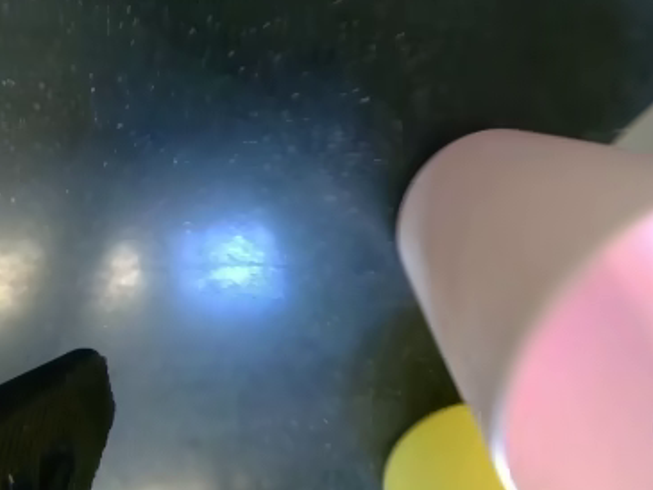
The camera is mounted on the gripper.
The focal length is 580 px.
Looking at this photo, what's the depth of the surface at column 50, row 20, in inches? The depth is 6.4 inches.
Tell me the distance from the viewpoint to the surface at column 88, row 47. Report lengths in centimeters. Approximately 16.9 centimeters.
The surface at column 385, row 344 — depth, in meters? Maybe 0.235 meters.
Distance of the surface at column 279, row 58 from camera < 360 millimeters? Yes.
